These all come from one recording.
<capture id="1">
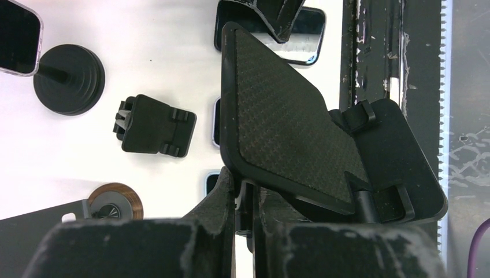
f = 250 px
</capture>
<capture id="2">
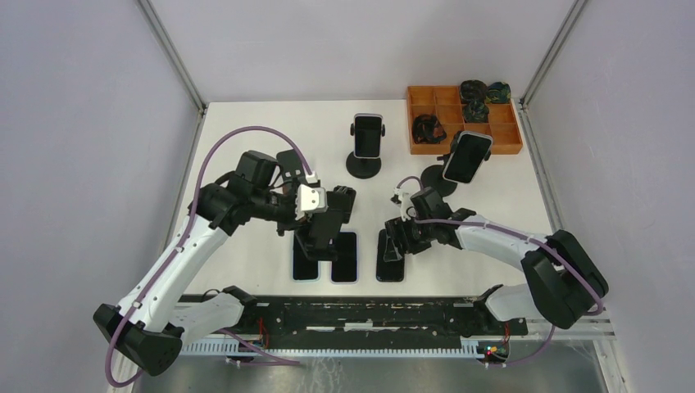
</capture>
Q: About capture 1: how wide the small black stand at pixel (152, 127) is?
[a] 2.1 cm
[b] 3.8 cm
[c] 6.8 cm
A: [c]
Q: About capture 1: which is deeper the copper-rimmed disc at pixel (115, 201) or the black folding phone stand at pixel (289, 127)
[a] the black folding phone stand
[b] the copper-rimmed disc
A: [b]
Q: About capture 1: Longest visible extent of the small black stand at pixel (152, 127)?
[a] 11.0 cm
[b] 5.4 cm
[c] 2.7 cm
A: [a]
